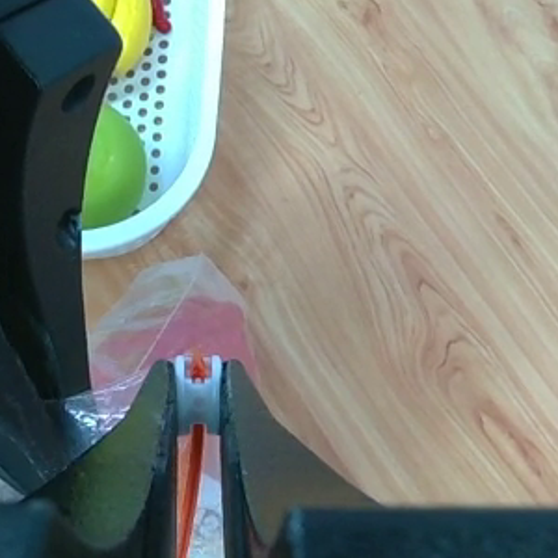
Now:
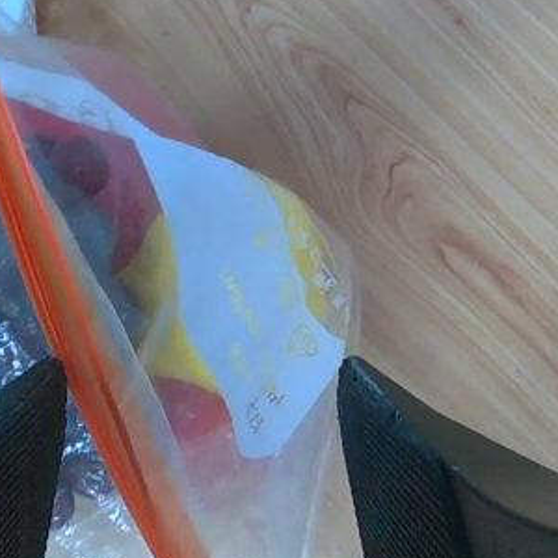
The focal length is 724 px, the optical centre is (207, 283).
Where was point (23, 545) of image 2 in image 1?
on the gripper
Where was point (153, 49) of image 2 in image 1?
[272, 209]
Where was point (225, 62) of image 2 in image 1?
[328, 232]
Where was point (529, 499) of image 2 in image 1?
on the gripper
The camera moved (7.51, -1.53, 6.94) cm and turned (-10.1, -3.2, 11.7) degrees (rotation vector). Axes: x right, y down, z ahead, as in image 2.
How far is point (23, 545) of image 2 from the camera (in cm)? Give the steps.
In image 1: it moves with the camera, so can't triangulate
Depth by eye ≈ 11.5 cm
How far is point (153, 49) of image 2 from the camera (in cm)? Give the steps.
In image 1: (272, 209)
Lens distortion: small
With the camera's turn undone = (272, 209) rotated by (10.1, 3.2, -11.7) degrees = (285, 60)
Shift in x = 285 - 153 = 132 px
Pixels from centre = 285 - 207 = 78 px
Depth = (focal length · move right - pixels from centre · move ahead) / shift = (724 · 7.51 - 78 · 6.94) / 132 = (5437.24 - 541.32) / 132 = 4895.92 / 132 = 37.1 cm
